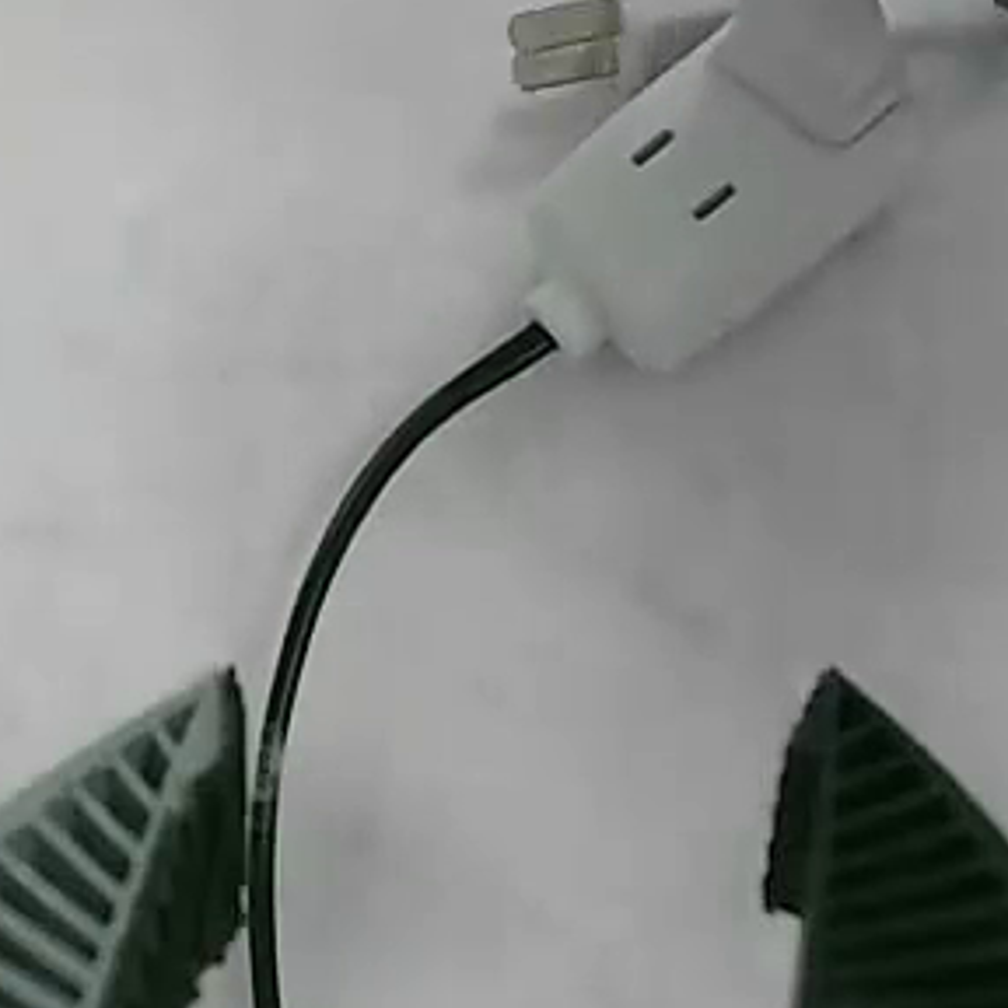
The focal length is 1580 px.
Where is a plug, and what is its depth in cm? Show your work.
Location: (778, 138)
Edges: (670, 70), (870, 218)
Size in the image = sqrt((870 - 670)**2 + (218 - 70)**2) = 249 px
Physical size ~ 3.3 cm
Distance from the camera = focal length * physical size / size in the image = 1580 * 3.3 / 249 = 20.9 cm
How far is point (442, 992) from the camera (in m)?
0.190
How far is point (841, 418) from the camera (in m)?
0.205
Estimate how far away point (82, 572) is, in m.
0.223
